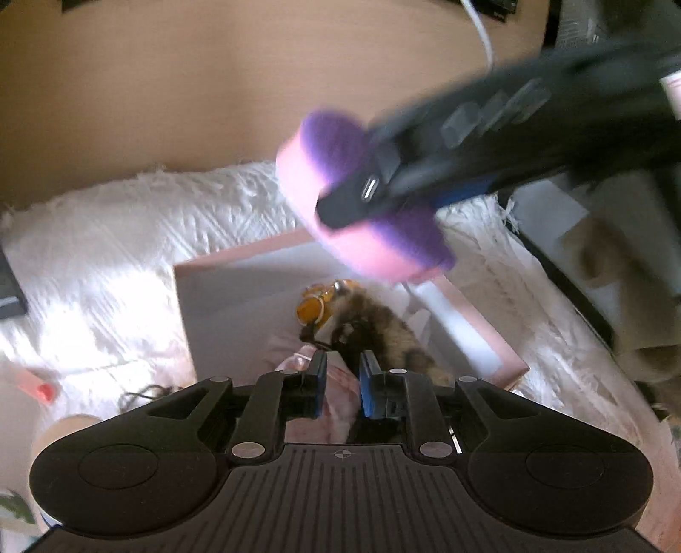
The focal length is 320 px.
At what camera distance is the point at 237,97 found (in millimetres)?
252

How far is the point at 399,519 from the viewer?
0.132 feet

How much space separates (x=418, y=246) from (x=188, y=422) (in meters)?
0.117

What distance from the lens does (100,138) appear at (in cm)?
21.3

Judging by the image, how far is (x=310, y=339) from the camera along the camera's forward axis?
0.246 metres

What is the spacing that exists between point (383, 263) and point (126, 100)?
0.911ft

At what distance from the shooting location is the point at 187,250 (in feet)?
0.814

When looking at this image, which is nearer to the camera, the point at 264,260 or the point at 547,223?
the point at 264,260

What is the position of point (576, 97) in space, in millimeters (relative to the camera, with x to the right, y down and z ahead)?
(65, -52, 59)

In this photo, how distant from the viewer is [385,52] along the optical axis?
0.267 m

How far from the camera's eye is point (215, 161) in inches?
11.26

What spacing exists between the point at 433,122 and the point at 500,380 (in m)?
0.183

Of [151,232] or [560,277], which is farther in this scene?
[560,277]

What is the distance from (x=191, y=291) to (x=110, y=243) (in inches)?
3.77

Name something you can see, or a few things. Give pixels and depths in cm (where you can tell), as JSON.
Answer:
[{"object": "black cable", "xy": [340, 340]}, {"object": "brown furry toy", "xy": [383, 327]}, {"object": "pink box", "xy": [238, 259], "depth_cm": 23.8}]

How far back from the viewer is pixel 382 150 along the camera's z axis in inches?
3.93

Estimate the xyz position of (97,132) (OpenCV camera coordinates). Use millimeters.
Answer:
(-237, -145, 208)

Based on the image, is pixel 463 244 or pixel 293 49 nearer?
pixel 293 49
